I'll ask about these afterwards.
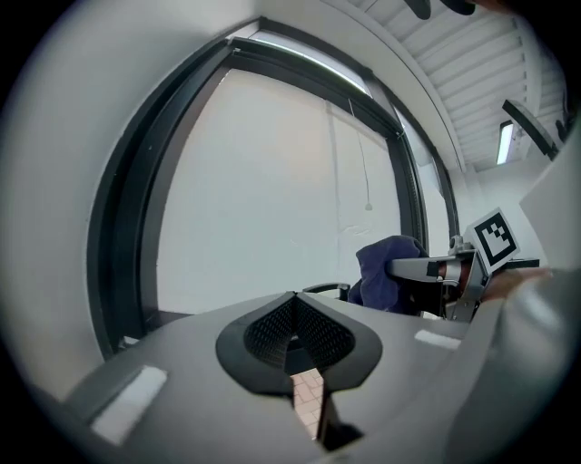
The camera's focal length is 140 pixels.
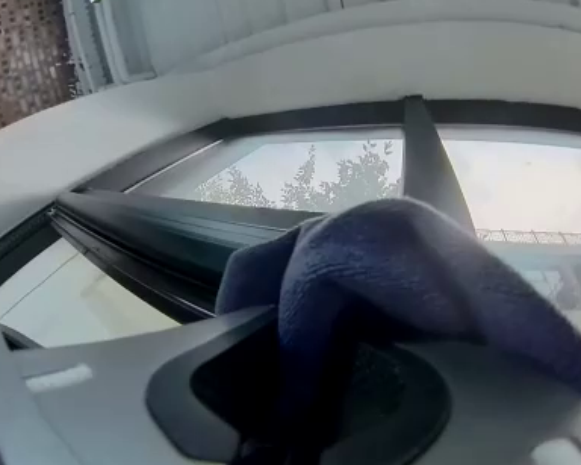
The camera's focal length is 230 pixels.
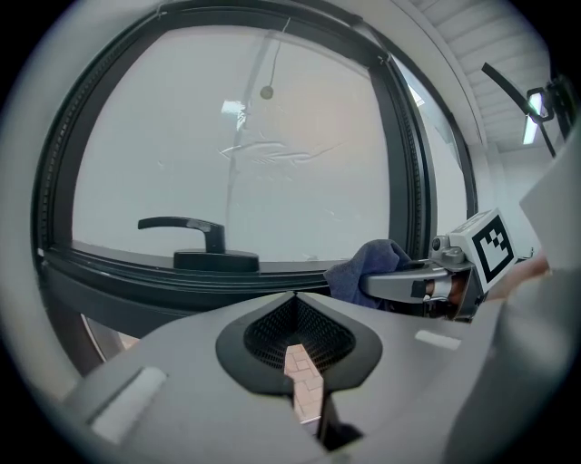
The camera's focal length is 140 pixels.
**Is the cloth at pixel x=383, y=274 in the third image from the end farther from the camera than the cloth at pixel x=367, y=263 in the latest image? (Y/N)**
Y

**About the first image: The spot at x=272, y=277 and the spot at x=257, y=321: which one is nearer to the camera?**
the spot at x=257, y=321

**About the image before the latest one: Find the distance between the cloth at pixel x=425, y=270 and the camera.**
~7.1 cm

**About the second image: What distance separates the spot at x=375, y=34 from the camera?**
~61.3 cm

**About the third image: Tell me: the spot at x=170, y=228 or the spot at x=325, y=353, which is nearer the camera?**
the spot at x=325, y=353

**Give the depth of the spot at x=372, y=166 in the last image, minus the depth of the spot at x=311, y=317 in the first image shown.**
23.0 cm

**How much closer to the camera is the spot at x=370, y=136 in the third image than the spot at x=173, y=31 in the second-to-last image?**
83.4 cm

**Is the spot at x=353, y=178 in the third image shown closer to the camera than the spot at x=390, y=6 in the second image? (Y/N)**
Y

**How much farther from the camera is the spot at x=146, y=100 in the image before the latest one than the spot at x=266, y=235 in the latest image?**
53.2 cm

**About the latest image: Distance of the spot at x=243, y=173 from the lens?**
~21.5 cm

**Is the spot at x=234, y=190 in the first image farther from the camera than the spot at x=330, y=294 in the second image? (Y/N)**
Y

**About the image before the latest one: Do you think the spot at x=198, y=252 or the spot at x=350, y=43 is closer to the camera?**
the spot at x=198, y=252

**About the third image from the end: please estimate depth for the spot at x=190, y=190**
~23.0 cm

